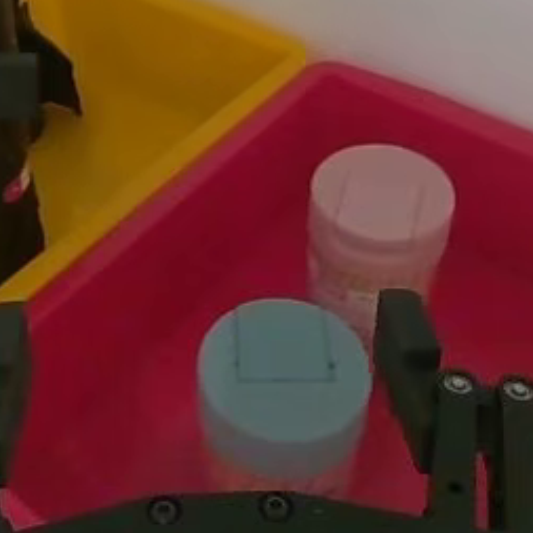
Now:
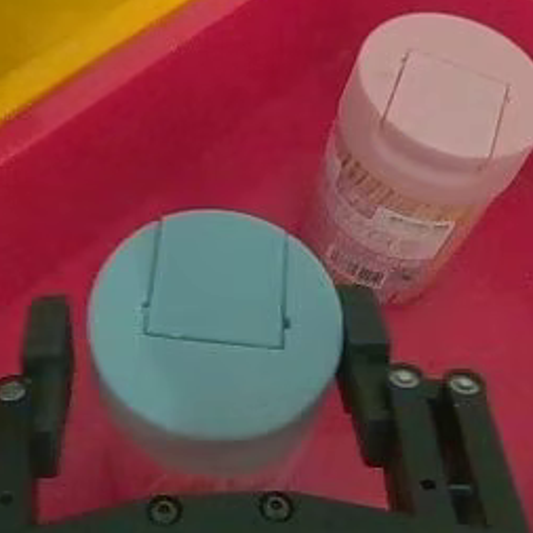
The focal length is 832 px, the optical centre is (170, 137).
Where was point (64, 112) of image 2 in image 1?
[109, 254]
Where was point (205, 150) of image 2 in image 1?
[221, 276]
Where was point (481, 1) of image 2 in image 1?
[407, 130]
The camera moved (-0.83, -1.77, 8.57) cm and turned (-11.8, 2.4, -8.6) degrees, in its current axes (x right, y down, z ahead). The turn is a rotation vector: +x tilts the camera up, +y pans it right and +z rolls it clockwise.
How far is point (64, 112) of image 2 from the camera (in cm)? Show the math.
Match in image 1: (109, 254)
Lens distortion: small
Without the rotation = (109, 254) rotated by (11.8, -2.4, 8.6) degrees = (70, 70)
Parallax in y = 70 - 112 = -42 px
Pixels from centre = 70 - 137 = -67 px
Depth = (focal length × move down - pixels from centre × move ahead) / parallax = (832 × (-1.77) - (-67) × 8.57) / (-42) = (-1472.64 - (-574.19)) / (-42) = -898.45 / (-42) = 21.4 cm
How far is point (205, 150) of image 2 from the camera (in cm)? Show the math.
Match in image 1: (221, 276)
Lens distortion: small
Without the rotation = (221, 276) rotated by (11.8, -2.4, 8.6) degrees = (177, 107)
Parallax in y = 107 - 150 = -43 px
Pixels from centre = 107 - 137 = -30 px
Depth = (focal length × move down - pixels from centre × move ahead) / parallax = (832 × (-1.77) - (-30) × 8.57) / (-43) = (-1472.64 - (-257.1)) / (-43) = -1215.54 / (-43) = 28.3 cm
